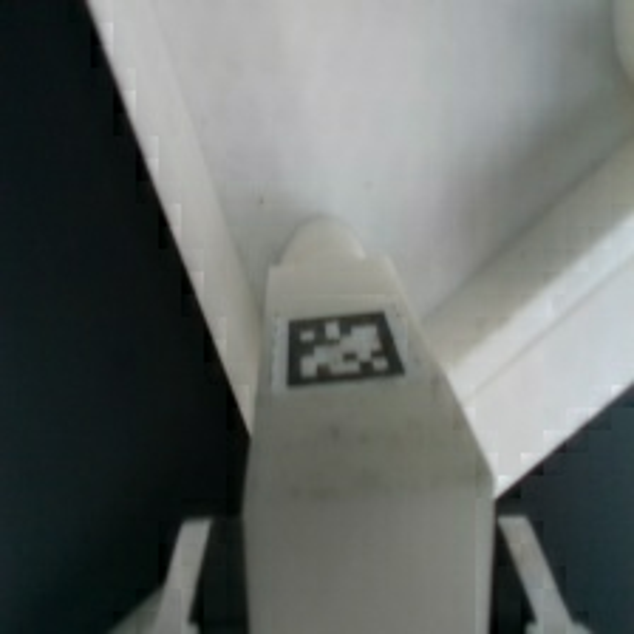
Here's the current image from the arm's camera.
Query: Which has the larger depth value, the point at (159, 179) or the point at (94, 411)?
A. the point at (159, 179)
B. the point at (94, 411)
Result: B
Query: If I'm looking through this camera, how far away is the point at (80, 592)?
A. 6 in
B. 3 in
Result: A
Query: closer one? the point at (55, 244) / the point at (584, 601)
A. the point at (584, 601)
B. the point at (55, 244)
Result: B
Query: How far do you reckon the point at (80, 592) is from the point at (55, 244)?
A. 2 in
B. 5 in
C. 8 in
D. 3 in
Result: D
